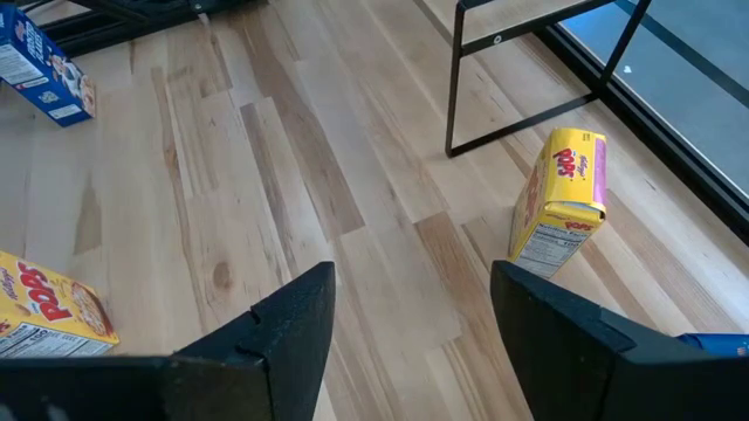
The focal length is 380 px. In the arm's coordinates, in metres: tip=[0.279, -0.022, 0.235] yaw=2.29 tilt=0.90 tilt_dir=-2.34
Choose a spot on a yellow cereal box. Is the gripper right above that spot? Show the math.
Yellow cereal box: pixel (559, 208)
Going straight down, the gripper lands at: (424, 382)
Error right in the image: about 0.097 m
Error up in the image: about 0.092 m
Image right, in the arm's axes = (cos(yaw), sin(yaw)) = (cos(2.29), sin(2.29)) = (-0.659, 0.752)
Image up, in the arm's axes = (-sin(yaw), cos(yaw)) = (-0.752, -0.659)
Move = error right * image right + error up * image up = 0.097 * (-0.659, 0.752) + 0.092 * (-0.752, -0.659) = (-0.133, 0.012) m
Target = tip + move = (0.279, -0.022) + (-0.133, 0.012) = (0.146, -0.010) m
Length of the move = sqrt((-0.133)^2 + 0.012^2) = 0.134 m
Lined up (within 0.02 m)? 0.134 >= 0.02, so no
